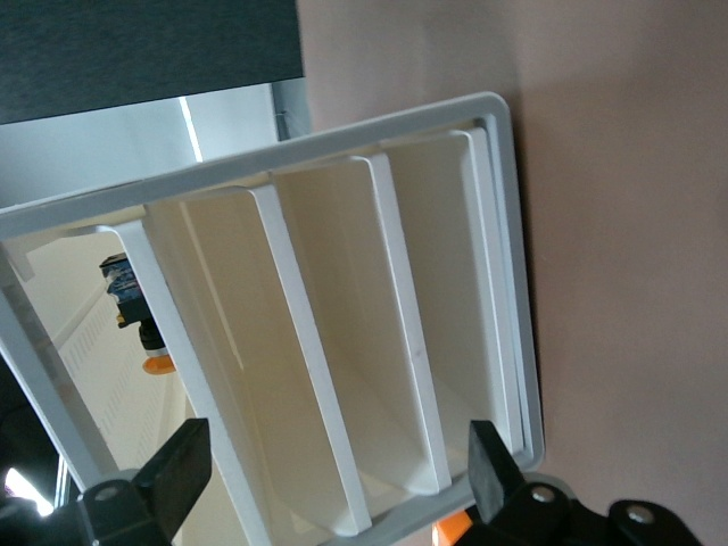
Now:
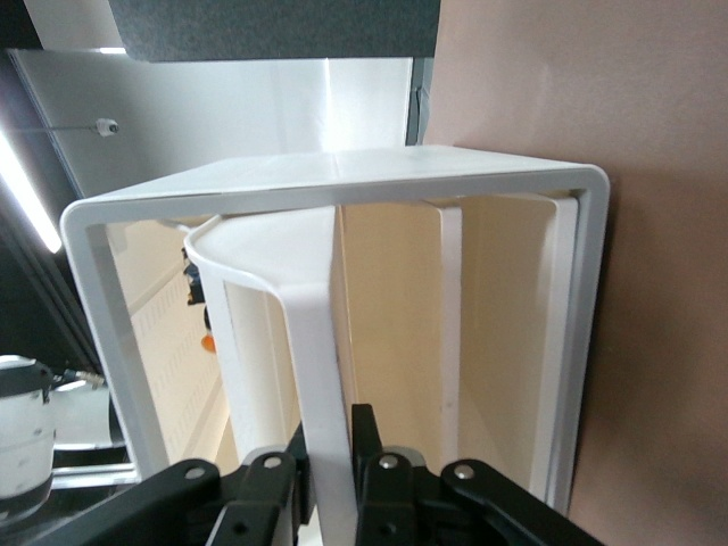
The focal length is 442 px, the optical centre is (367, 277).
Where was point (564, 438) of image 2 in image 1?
[526, 356]
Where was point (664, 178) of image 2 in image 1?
[554, 86]
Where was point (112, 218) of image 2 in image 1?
[10, 233]
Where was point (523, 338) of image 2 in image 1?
[465, 278]
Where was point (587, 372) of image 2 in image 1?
[530, 288]
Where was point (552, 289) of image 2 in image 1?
[482, 218]
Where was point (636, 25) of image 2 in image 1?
out of view
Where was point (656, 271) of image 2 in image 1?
[568, 169]
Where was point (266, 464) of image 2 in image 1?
on the gripper
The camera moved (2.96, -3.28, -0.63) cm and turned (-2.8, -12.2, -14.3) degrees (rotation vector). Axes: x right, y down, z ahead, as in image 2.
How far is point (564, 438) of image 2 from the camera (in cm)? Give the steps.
In image 1: (526, 356)
Lens distortion: small
Corrected for the turn = (526, 356) rotated by (2.8, 12.2, 14.3) degrees = (614, 393)
Parallax in x = 614 - 564 = 50 px
Pixels from centre = 614 - 367 = 247 px
Depth = (focal length * move right - pixels from centre * move ahead) / parallax = (442 * 2.96 - 247 * (-0.63)) / 50 = (1308.32 - (-155.61)) / 50 = 1463.93 / 50 = 29.3 cm
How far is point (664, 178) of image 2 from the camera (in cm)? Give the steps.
In image 1: (554, 86)
Lens distortion: small
Corrected for the turn = (554, 86) rotated by (2.8, 12.2, 14.3) degrees = (737, 105)
Parallax in x = 737 - 664 = 73 px
Pixels from centre = 737 - 367 = 370 px
Depth = (focal length * move right - pixels from centre * move ahead) / parallax = (442 * 2.96 - 370 * (-0.63)) / 73 = (1308.32 - (-233.1)) / 73 = 1541.42 / 73 = 21.1 cm
